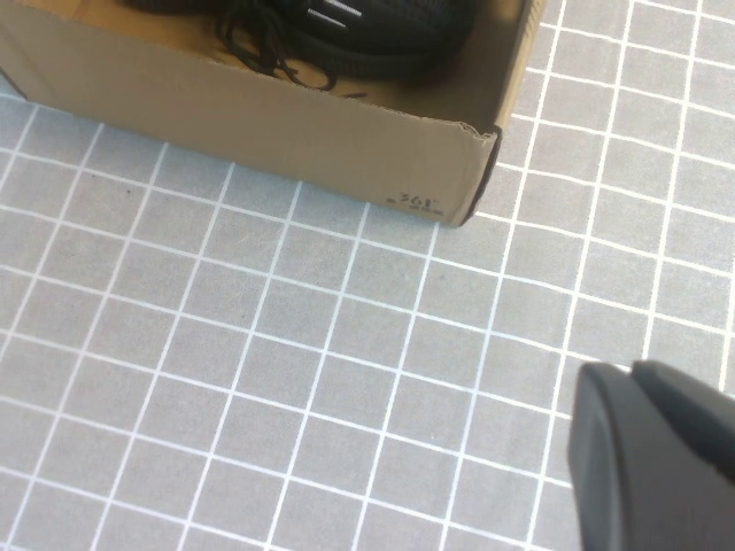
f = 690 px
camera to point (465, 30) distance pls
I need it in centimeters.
48.3 centimeters

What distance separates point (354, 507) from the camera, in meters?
0.405 meters

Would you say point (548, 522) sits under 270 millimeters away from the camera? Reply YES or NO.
NO

